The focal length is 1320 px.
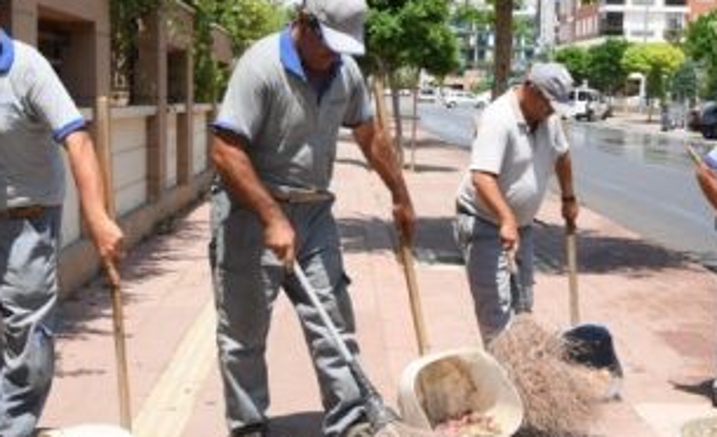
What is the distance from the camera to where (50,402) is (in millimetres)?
6065

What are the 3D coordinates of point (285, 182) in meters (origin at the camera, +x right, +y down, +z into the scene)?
(-0.27, -0.14, 4.86)

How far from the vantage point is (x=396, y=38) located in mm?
25594

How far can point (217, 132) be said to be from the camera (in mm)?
4756

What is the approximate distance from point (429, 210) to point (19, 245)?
11793mm

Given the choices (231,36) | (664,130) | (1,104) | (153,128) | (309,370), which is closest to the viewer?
(1,104)

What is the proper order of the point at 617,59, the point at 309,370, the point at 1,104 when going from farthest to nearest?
the point at 617,59 > the point at 309,370 > the point at 1,104

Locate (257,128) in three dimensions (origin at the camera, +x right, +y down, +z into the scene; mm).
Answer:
(-365, -328, 4748)

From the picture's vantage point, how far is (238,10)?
19.6m

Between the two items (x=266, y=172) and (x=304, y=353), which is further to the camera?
(x=304, y=353)

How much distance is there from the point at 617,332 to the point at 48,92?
187 inches

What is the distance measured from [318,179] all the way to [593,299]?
505cm

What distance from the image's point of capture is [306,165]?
4.85 meters

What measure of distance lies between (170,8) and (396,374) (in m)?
6.55

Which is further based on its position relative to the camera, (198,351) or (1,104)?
(198,351)

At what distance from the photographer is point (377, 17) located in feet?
83.7

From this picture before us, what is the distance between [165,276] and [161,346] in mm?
2858

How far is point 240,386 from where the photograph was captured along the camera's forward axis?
5.06m

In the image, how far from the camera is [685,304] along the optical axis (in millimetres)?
9427

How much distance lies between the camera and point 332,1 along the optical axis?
458cm

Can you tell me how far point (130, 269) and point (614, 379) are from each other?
539 centimetres

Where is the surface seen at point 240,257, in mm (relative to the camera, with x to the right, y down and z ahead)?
(-438, 143, 4930)

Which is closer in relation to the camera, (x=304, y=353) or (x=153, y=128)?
(x=304, y=353)
